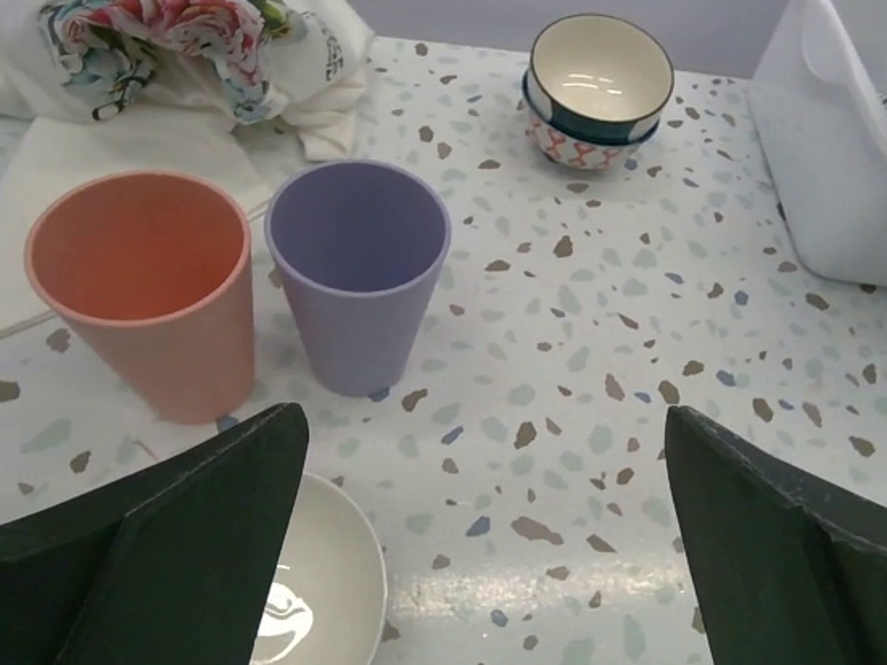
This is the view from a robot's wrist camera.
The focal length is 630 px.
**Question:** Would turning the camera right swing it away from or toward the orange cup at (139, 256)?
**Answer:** away from

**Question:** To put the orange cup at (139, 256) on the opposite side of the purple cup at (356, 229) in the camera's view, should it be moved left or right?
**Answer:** right

